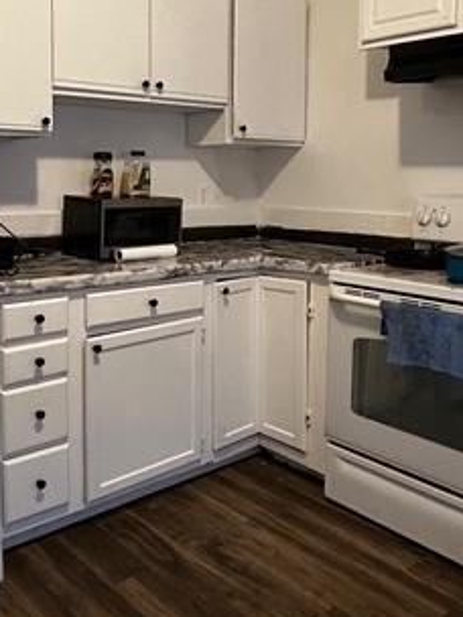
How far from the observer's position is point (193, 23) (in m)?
2.53

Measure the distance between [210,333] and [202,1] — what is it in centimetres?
140

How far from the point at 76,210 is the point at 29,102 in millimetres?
477

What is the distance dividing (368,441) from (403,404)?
0.66 ft

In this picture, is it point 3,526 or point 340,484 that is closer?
point 3,526

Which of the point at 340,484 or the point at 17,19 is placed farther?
the point at 340,484

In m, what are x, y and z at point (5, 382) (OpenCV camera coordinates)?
(-0.70, 0.22, 1.94)

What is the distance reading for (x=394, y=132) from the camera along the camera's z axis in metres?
2.75

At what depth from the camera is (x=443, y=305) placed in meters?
2.03

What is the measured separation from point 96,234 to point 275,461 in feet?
4.13

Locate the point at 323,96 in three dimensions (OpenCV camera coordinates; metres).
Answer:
(0.44, -1.03, 2.99)

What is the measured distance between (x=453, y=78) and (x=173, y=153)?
1.26 m

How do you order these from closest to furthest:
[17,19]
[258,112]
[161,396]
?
1. [17,19]
2. [161,396]
3. [258,112]

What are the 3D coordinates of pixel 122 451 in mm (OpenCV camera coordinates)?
(-392, 495, 2309)

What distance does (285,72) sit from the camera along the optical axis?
9.56 ft

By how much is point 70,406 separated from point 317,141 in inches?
69.1

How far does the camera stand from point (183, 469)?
8.44ft

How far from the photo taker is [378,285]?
85.7 inches

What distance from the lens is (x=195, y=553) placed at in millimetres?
2167

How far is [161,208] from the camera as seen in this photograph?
2.44 metres

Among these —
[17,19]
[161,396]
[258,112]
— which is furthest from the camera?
[258,112]

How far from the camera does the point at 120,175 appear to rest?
2725mm

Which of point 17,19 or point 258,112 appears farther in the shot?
point 258,112
